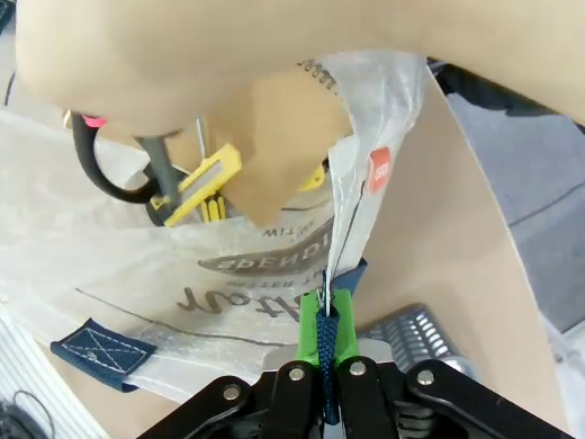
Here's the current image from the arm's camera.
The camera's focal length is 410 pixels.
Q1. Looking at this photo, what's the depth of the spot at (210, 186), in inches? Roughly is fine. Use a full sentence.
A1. From the viewpoint of this photo, the spot at (210, 186) is 13 inches away.

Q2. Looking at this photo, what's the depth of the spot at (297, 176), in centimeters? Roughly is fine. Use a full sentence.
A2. The spot at (297, 176) lies at roughly 36 centimeters from the camera.

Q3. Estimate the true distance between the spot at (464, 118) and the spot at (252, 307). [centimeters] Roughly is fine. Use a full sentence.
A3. The spot at (464, 118) and the spot at (252, 307) sit about 124 centimeters from each other.

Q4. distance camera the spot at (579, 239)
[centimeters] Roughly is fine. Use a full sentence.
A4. The z-distance from the camera to the spot at (579, 239) is 131 centimeters.

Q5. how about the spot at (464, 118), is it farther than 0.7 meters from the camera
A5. Yes.

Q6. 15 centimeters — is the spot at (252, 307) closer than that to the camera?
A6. No.

